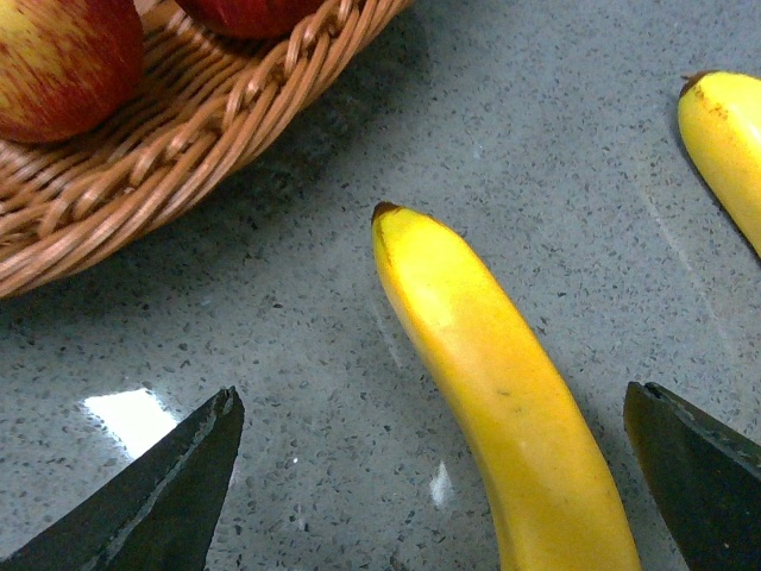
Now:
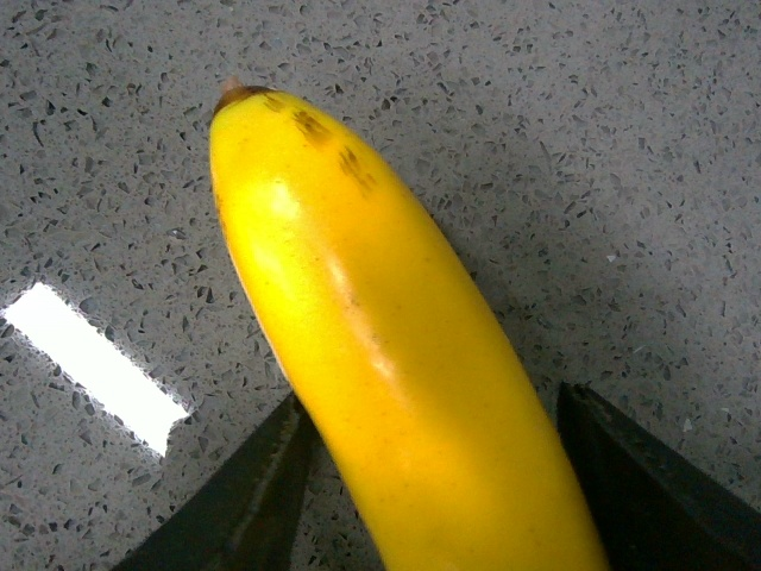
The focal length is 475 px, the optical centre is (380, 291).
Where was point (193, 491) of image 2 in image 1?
on the gripper
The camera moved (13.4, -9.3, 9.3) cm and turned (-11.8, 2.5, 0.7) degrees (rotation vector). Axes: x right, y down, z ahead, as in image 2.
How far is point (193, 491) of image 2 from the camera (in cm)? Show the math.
In image 1: it moves with the camera, so can't triangulate
Estimated depth ≈ 6.7 cm
